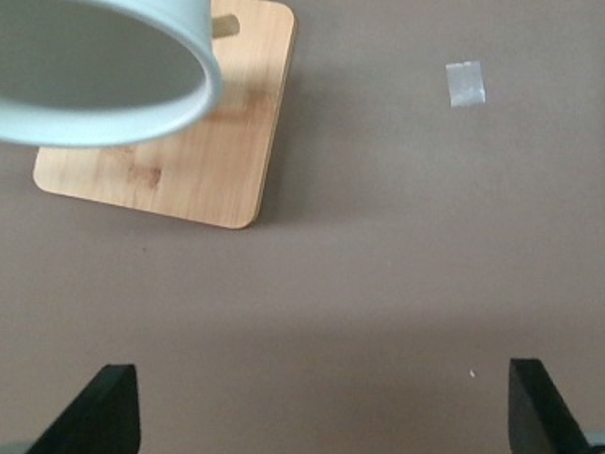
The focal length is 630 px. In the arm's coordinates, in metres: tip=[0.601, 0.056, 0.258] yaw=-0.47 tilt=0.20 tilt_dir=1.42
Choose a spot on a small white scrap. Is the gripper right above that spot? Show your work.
Small white scrap: pixel (464, 75)
Going straight down, the gripper lands at: (377, 267)
Gap right in the picture ≈ 0.064 m
Gap up in the picture ≈ 0.131 m
Picture right, in the arm's axes = (cos(yaw), sin(yaw)) = (cos(-0.47), sin(-0.47)) = (0.892, -0.453)
Picture up, in the arm's axes = (-sin(yaw), cos(yaw)) = (0.453, 0.892)
Move = gap right × picture right + gap up × picture up = 0.064 × (0.892, -0.453) + 0.131 × (0.453, 0.892) = (0.116, 0.088) m
New position = tip + move = (0.601, 0.056) + (0.116, 0.088) = (0.717, 0.144) m
Length of the move = √(0.116² + 0.088²) = 0.146 m
Lined up (within 0.02 m)? 0.146 ≥ 0.02, so no
